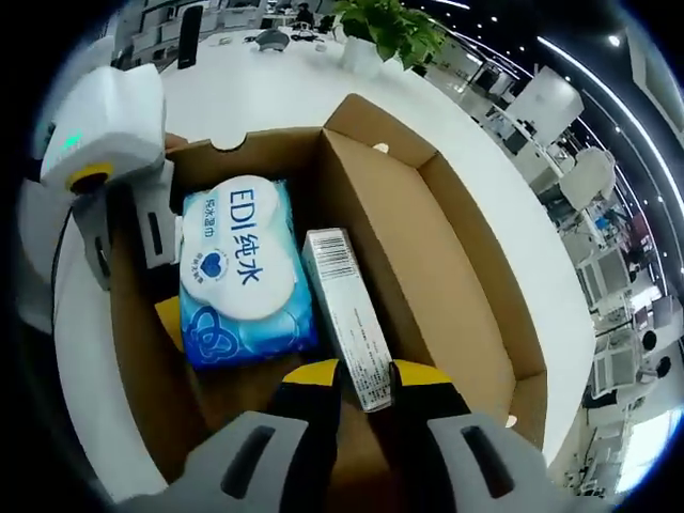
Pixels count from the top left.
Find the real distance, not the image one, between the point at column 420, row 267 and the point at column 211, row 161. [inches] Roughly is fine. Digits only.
7
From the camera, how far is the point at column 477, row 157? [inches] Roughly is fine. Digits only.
20
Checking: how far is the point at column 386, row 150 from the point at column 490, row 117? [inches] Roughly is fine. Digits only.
211
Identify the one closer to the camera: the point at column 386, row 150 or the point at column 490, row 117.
point at column 386, row 150
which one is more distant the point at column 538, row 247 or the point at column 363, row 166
point at column 538, row 247
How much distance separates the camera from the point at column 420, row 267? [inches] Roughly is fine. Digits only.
6
